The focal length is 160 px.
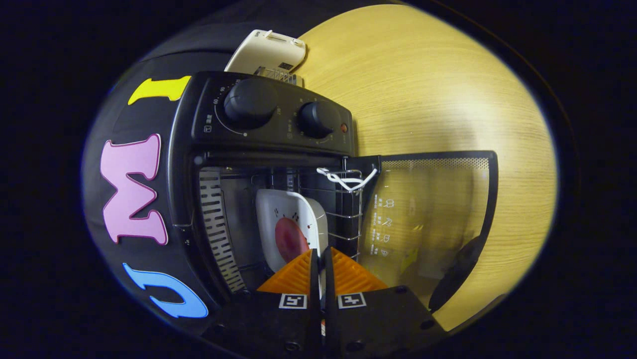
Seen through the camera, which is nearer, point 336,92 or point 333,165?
point 333,165

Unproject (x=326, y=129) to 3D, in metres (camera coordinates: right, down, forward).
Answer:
(0.003, -0.052, 0.124)

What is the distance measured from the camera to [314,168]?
0.15 metres

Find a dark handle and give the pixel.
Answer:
(455, 274)

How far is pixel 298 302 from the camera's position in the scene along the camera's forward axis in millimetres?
58

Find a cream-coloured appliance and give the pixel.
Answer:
(266,52)

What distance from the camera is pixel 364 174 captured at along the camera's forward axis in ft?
0.50

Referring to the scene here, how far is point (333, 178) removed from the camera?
0.475 feet

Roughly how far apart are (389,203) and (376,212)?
21 mm

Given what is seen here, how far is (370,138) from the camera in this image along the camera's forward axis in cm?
18.6

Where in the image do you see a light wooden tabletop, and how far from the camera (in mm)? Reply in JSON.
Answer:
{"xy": [438, 89], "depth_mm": 111}

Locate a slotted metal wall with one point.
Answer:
(219, 234)

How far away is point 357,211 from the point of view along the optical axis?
0.16 m

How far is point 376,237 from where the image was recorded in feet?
0.61

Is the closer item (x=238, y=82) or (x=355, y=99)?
(x=238, y=82)

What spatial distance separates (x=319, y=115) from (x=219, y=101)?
76 millimetres

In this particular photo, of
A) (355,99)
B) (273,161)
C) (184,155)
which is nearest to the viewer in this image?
(184,155)

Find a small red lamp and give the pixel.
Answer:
(344, 127)

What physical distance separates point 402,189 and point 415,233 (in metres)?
0.06

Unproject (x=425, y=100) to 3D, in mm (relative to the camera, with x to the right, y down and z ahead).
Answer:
(111, -106, 127)

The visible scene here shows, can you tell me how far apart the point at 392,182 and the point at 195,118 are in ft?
0.62

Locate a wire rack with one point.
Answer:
[343, 209]

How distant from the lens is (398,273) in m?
0.16
